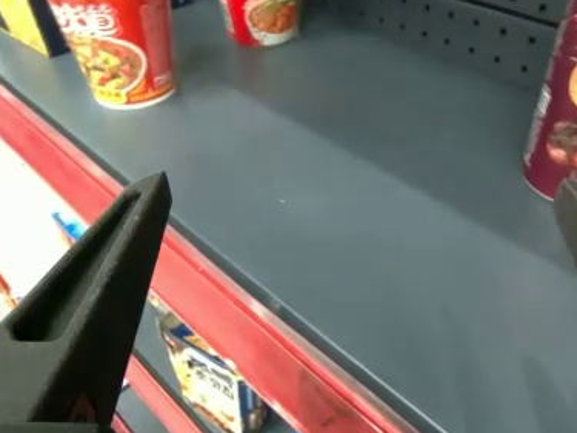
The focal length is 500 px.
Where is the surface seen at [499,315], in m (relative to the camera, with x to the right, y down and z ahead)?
(0.105, 0.049, 0.243)

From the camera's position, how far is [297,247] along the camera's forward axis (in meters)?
0.28

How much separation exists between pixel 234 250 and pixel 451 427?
142 millimetres

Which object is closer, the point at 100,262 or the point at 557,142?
the point at 100,262

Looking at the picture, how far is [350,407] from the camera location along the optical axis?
22.0 centimetres

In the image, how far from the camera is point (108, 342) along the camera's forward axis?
0.299 feet

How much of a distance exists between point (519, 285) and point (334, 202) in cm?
11.6

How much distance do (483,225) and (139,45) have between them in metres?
0.26

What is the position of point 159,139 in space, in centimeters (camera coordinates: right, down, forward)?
(-9.1, -5.5, 36.4)

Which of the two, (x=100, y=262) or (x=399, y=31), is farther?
(x=399, y=31)

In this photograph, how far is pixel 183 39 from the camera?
487 mm

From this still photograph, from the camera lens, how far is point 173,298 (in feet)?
0.99

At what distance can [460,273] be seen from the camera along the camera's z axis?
0.26 m

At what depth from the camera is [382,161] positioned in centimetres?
33.7

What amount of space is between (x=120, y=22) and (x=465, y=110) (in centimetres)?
25.6

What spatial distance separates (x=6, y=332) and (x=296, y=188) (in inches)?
9.68

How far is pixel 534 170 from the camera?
0.30m

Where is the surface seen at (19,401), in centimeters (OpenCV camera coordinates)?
(-3.5, 2.4, 7.0)

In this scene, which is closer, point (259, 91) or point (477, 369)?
point (477, 369)

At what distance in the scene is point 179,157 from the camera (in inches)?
13.70

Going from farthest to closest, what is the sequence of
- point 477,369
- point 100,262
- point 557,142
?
point 557,142 > point 477,369 > point 100,262

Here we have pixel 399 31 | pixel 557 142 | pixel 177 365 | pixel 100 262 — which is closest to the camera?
pixel 100 262
